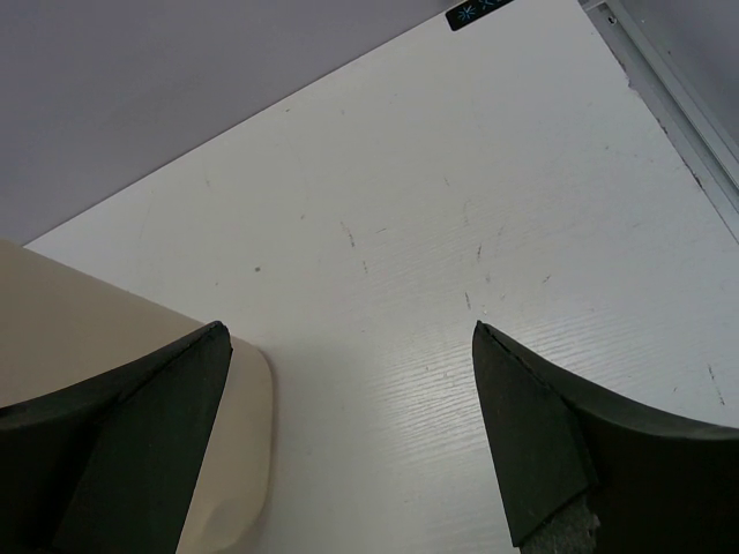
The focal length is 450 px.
From the camera's viewpoint, the closer of pixel [247, 292] and pixel [506, 126] is pixel [506, 126].
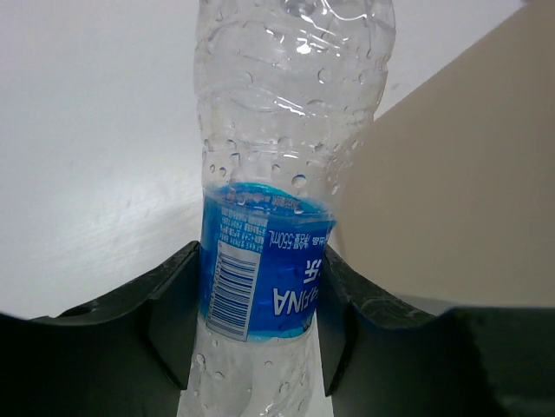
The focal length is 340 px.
From the camera's viewpoint, the closer of pixel [393, 217] and pixel [384, 354] is pixel [384, 354].
